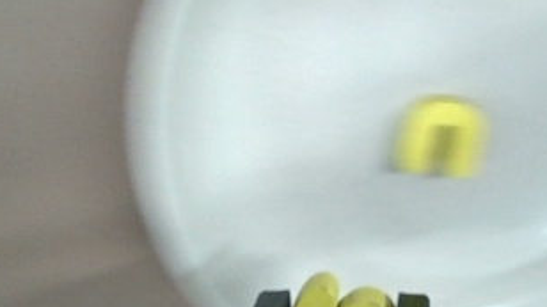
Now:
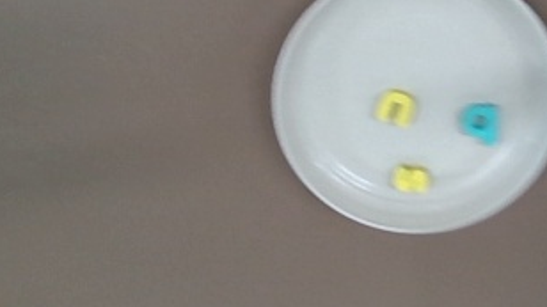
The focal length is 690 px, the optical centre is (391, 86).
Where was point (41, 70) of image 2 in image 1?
out of view
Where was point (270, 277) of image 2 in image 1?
out of view
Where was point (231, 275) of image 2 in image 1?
out of view
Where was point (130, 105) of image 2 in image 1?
out of view
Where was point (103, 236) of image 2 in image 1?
out of view
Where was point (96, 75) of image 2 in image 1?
out of view
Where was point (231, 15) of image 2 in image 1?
out of view
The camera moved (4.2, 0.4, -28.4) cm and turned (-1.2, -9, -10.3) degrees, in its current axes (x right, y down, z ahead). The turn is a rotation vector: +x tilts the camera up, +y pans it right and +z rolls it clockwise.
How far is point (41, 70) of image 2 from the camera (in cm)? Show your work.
Match in image 1: out of view, so can't triangulate
Depth: about 49.6 cm
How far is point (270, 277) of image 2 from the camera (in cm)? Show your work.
Match in image 1: out of view, so can't triangulate
Depth: about 55.3 cm
